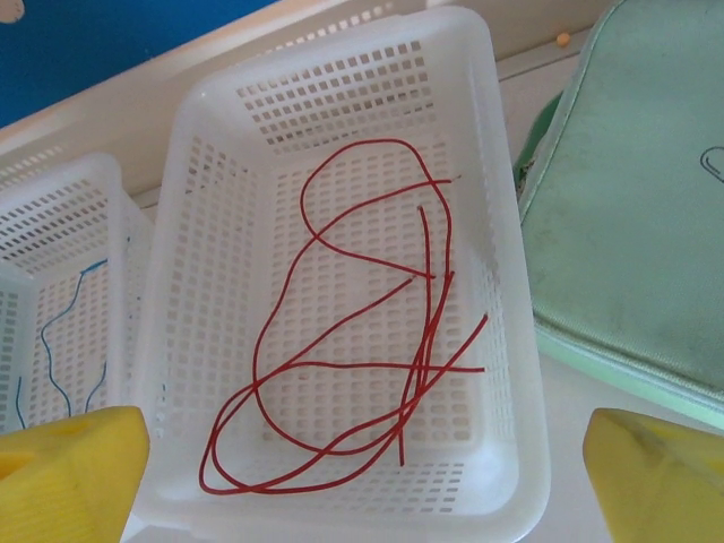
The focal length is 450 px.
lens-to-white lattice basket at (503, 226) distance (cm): 26
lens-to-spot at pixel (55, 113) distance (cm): 42
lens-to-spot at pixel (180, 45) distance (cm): 38
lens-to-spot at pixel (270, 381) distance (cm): 38
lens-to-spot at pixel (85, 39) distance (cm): 36
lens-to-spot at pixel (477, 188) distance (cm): 31
